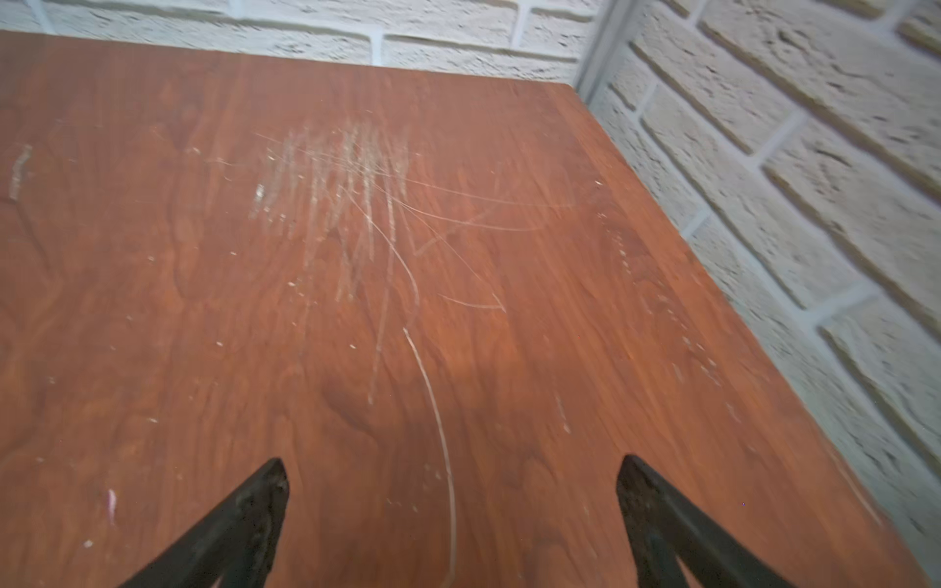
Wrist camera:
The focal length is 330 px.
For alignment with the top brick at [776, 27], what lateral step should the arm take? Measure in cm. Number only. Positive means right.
25.9
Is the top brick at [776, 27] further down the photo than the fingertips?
No
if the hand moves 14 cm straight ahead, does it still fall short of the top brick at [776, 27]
Yes
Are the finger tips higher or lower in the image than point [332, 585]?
Higher
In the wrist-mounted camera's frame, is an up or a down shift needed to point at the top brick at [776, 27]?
up
